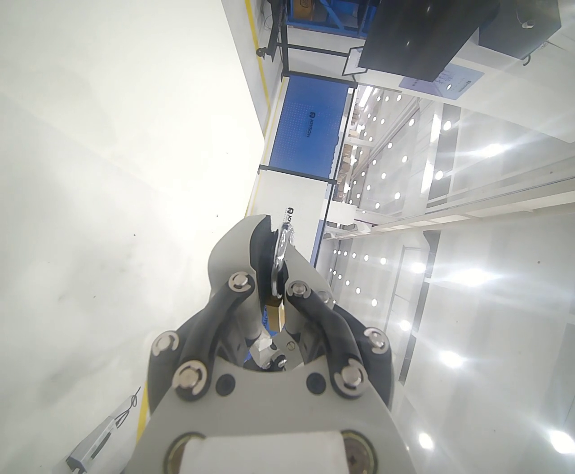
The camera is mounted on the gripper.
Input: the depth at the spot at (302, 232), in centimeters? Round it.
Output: ~320 centimeters
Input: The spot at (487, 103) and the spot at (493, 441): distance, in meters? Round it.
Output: ~4.66 meters
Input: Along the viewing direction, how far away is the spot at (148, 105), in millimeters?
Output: ~214 millimeters
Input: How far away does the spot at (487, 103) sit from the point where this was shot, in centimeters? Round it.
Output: ~269 centimeters
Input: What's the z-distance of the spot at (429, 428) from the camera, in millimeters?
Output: ~3388 millimeters
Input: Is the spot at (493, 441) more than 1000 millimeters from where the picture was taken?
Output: yes
